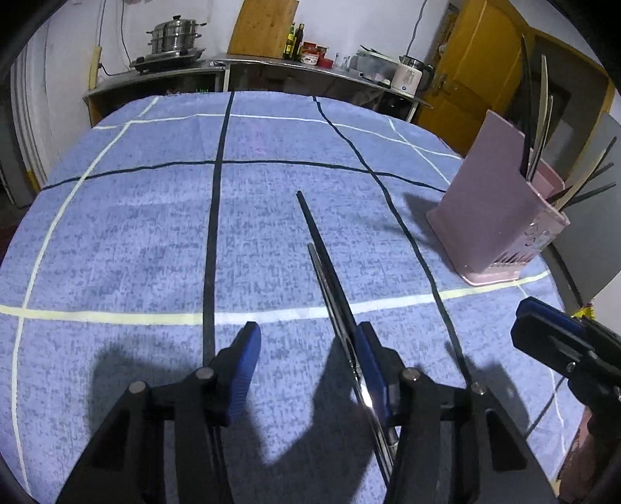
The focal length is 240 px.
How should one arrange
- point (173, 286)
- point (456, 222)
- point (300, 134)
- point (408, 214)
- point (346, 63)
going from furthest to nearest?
point (346, 63)
point (300, 134)
point (408, 214)
point (456, 222)
point (173, 286)

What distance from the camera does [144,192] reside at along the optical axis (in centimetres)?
16.2

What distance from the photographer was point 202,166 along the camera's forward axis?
0.20 metres

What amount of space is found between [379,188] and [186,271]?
200mm

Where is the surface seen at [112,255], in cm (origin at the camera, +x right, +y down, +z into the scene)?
(-13.3, -0.8, 12.4)

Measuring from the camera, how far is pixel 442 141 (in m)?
0.47

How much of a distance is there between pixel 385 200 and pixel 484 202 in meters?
0.10

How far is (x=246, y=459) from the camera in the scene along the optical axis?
0.269ft

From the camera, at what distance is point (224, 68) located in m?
0.72

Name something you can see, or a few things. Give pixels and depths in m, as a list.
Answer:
- blue checked cloth (155, 240): 0.139 m
- black chopstick (316, 237): 0.173 m
- metal chopstick (334, 295): 0.148 m

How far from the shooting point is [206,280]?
134 mm

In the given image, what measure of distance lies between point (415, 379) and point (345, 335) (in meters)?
0.07

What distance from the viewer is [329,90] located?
118.7cm

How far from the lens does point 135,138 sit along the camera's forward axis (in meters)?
0.21

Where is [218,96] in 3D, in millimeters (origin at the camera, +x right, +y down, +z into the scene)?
(-161, -311, 333)

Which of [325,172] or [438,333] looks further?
[325,172]

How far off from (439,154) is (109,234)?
54.2cm

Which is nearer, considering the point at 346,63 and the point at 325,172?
the point at 325,172
